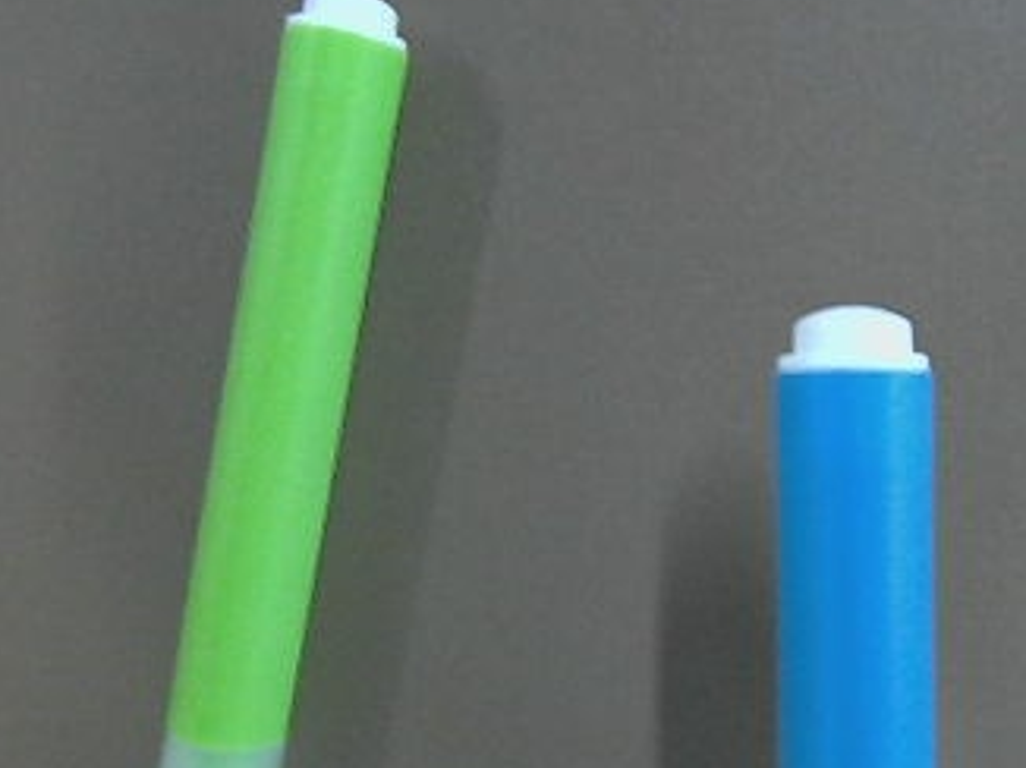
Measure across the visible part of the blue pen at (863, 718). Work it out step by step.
Physical size ≈ 1.6 cm
Endpoints: (783, 719), (934, 718)
Size in the image = sqrt((934 - 783)^2 + (719 - 718)^2) = 151 px
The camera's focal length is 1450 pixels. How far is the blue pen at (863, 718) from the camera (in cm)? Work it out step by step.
Distance from the camera = focal length * physical size / size in the image = 1450 * 1.6 / 151 = 15.4 cm
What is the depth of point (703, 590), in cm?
20.5
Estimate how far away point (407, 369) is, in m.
0.208
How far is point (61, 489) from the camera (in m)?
0.209
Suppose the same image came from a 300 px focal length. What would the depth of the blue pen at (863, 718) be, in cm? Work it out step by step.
Distance from the camera = focal length * physical size / size in the image = 300 * 1.6 / 151 = 3.2 cm
